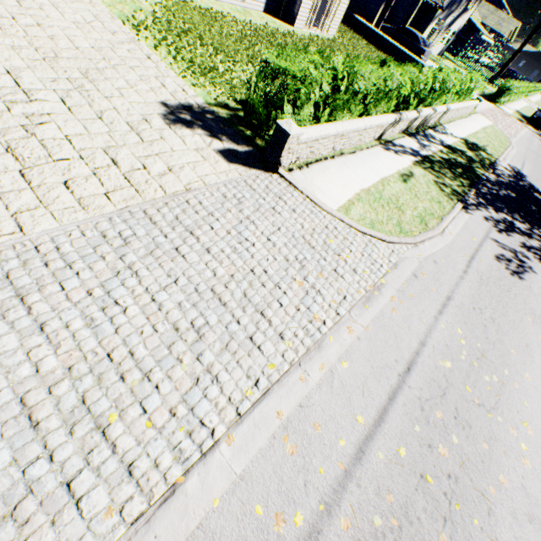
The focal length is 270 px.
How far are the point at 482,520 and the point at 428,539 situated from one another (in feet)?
2.98

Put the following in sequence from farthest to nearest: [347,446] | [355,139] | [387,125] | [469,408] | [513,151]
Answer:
1. [513,151]
2. [387,125]
3. [355,139]
4. [469,408]
5. [347,446]

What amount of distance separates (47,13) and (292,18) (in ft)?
41.1

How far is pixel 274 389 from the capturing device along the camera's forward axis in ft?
10.8

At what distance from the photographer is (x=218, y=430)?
284cm

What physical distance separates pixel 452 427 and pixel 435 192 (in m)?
6.98

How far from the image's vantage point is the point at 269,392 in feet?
10.7

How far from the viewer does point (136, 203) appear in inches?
165

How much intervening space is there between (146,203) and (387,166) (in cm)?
709

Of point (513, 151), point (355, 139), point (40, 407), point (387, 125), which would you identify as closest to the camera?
point (40, 407)

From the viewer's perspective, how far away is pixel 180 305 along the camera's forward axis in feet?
11.2

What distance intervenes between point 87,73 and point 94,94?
760mm

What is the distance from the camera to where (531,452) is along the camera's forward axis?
416cm

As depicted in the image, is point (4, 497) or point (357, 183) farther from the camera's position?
point (357, 183)

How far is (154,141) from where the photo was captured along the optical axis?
5.16 metres

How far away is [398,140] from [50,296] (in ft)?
36.6

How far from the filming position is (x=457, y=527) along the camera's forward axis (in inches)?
124

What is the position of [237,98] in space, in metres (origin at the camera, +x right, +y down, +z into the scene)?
(-0.91, -4.68, 7.36)

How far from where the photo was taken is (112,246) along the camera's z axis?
3609mm

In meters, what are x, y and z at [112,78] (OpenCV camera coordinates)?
(-3.42, -4.15, 5.84)

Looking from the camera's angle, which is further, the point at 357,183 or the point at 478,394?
the point at 357,183

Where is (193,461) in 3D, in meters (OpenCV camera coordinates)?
(-0.75, 1.85, 2.62)
